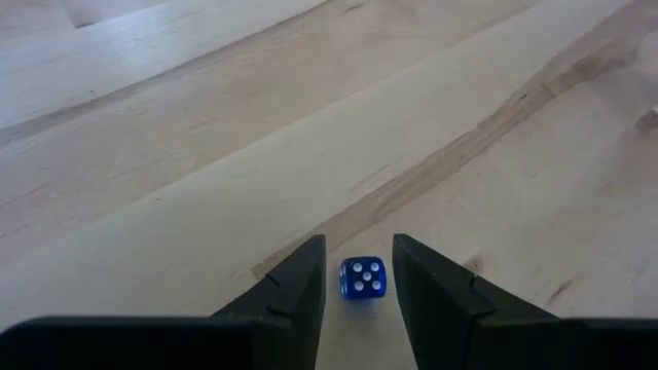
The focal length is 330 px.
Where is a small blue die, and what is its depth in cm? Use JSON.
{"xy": [362, 272], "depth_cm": 11.7}
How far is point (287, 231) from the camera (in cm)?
12.7
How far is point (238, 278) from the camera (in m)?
0.118
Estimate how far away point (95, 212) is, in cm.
11.9
